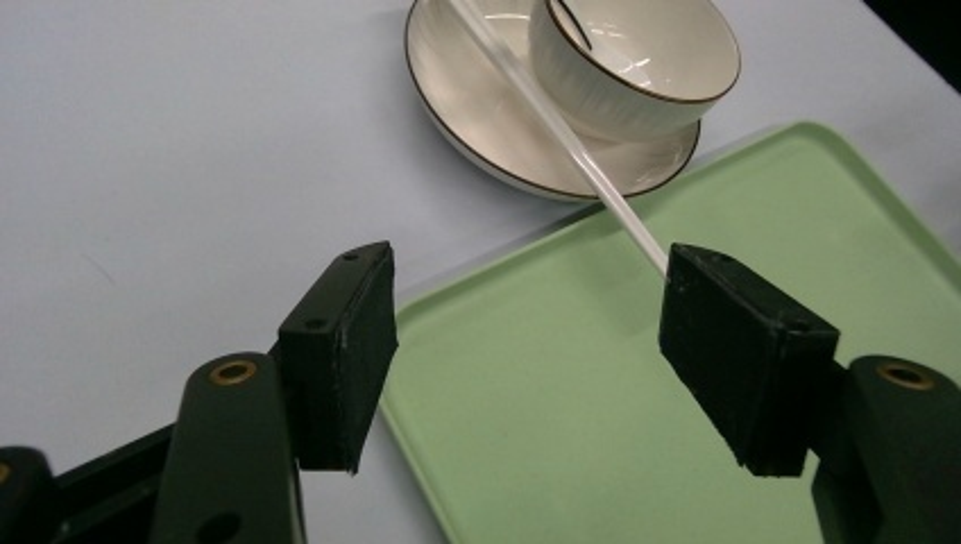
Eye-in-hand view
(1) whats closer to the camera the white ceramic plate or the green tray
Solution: the green tray
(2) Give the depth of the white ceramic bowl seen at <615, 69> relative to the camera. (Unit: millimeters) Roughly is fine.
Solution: 290 mm
